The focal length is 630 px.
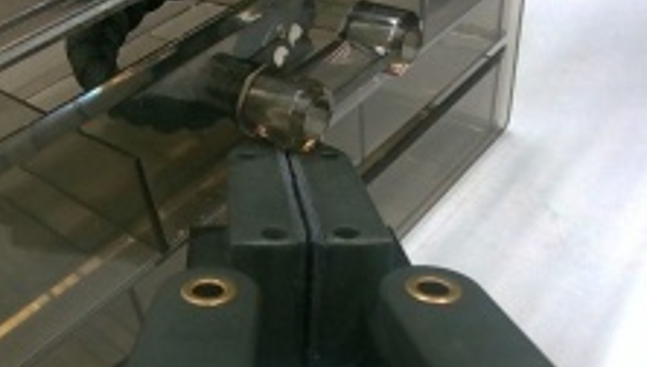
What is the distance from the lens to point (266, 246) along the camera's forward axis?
0.077m

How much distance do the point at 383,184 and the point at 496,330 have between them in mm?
106

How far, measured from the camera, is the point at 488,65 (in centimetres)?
20.6

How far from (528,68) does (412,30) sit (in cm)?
15.2

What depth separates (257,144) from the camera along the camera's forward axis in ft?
0.360

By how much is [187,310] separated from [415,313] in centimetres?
2.5

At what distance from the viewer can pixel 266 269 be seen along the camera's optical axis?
77 mm

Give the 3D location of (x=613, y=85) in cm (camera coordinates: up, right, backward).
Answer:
(3.7, 10.8, -25.5)

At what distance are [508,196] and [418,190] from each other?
0.034 meters

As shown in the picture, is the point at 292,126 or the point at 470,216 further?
the point at 470,216

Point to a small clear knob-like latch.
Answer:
[284, 100]

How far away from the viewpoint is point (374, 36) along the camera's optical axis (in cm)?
13.2

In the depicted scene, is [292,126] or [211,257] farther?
[292,126]

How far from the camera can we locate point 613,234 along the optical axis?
0.193 meters

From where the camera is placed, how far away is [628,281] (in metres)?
0.179

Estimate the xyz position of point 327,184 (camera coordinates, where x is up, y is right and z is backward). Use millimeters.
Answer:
(0, 0, -95)

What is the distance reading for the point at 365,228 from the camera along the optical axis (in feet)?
0.270

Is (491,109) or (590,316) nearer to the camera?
(590,316)
